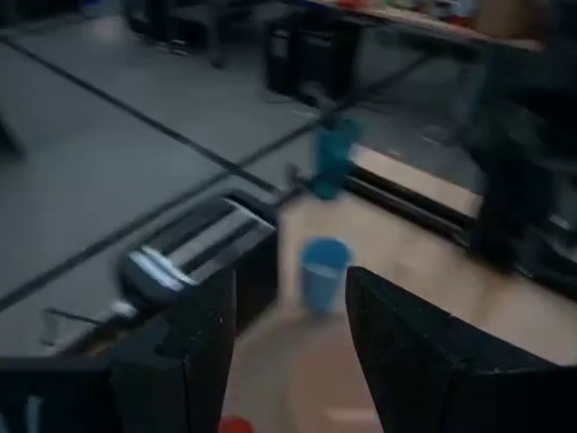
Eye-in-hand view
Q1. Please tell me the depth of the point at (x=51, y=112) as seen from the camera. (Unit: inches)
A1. Roughly 112.9 in

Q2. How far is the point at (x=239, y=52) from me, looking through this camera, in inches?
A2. Roughly 159.6 in

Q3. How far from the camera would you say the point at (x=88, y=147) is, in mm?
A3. Roughly 2534 mm

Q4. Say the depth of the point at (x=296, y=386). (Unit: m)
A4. Roughly 0.458 m

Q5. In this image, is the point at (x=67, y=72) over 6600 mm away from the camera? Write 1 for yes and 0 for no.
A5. 0

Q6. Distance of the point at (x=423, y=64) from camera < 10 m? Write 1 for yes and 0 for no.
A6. 1

